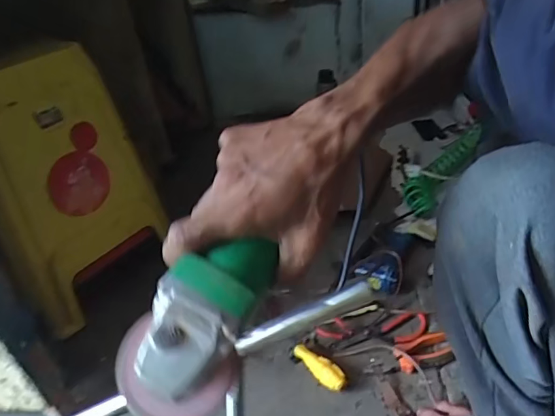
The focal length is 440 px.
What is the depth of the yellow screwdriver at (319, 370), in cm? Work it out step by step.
Edge pixels: (298, 344), (342, 388)
Physical size across the view ≈ 10.3 cm
Apparent size = √((342 - 298)² + (388 - 344)²) = 62 px
Distance = focal length × physical size / apparent size = 440 × 10.3 / 62 = 73.1 cm
